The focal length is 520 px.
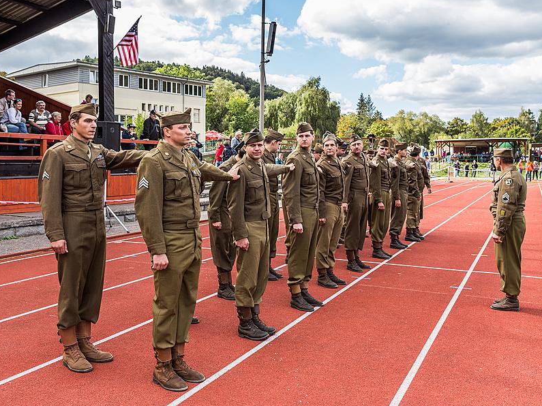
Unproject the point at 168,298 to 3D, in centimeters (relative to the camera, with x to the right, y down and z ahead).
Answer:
(-82, 76, 416)

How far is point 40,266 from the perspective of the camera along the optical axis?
342 inches

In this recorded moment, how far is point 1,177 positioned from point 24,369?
890cm

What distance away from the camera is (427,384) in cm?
435

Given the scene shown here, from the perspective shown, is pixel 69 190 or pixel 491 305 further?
pixel 491 305

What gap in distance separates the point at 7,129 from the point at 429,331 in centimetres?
1164

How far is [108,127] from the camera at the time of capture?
14.5 metres

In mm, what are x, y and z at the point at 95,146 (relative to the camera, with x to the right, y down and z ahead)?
(-1590, -509, 4709)

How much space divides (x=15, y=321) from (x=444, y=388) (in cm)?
455

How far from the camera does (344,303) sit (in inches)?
266

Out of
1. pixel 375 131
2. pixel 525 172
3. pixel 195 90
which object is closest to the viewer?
pixel 525 172

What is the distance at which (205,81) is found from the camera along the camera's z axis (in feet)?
194

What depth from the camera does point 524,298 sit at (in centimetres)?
722

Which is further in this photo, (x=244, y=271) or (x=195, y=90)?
(x=195, y=90)

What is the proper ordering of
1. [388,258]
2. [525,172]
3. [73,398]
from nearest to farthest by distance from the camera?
[73,398], [388,258], [525,172]

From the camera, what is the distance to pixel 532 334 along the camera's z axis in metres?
5.71

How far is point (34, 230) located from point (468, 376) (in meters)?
9.60

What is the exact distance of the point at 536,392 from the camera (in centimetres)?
424

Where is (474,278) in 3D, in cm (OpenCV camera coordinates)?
(330, 123, 836)

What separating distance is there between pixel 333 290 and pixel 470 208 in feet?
45.2

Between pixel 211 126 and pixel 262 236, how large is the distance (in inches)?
2975

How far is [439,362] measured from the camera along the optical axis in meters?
4.85

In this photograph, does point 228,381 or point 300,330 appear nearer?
point 228,381
